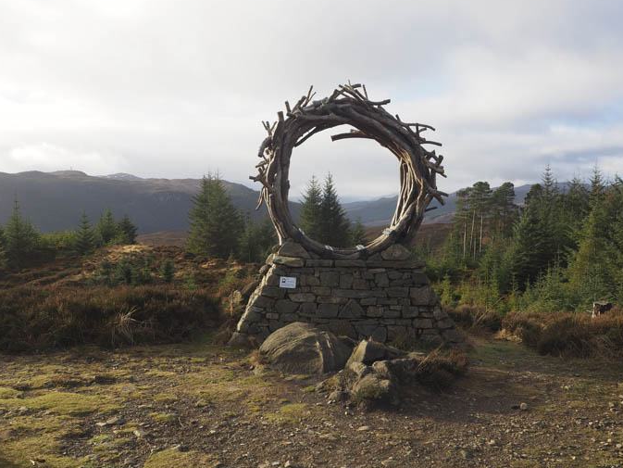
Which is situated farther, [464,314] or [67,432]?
[464,314]

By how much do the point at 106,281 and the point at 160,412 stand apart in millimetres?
11570

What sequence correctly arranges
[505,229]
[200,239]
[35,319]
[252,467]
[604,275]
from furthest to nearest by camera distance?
[505,229]
[200,239]
[604,275]
[35,319]
[252,467]

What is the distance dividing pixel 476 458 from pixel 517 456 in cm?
44

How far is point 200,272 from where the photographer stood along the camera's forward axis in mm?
19499

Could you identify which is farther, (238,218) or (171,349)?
(238,218)

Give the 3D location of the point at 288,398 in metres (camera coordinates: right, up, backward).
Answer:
(-0.32, -2.31, -5.67)

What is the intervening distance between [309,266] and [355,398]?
3597 mm

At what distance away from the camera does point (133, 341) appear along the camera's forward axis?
832 cm

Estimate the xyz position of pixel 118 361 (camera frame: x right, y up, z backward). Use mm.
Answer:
(-3456, -2296, -7266)

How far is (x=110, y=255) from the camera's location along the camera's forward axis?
2327 centimetres

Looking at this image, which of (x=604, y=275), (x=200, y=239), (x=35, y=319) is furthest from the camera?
(x=200, y=239)

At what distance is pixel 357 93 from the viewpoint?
909 cm

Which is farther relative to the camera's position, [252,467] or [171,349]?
[171,349]

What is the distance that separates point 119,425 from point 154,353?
3317 mm

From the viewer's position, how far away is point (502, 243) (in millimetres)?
38869

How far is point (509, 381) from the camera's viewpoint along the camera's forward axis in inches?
262

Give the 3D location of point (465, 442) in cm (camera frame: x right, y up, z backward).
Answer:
(170, -230, -448)

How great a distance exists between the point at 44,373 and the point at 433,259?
25.1 m

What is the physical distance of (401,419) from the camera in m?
5.06

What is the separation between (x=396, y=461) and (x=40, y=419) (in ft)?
13.4

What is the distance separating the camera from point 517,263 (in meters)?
24.1

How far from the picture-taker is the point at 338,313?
8.51 meters
